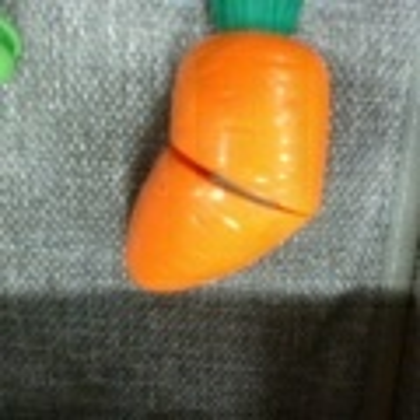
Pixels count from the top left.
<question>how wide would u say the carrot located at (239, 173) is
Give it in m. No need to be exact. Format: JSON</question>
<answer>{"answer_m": 0.03}</answer>
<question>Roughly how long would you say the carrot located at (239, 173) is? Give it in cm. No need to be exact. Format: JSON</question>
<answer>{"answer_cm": 5}</answer>
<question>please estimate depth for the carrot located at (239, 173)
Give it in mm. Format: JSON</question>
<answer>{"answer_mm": 105}</answer>
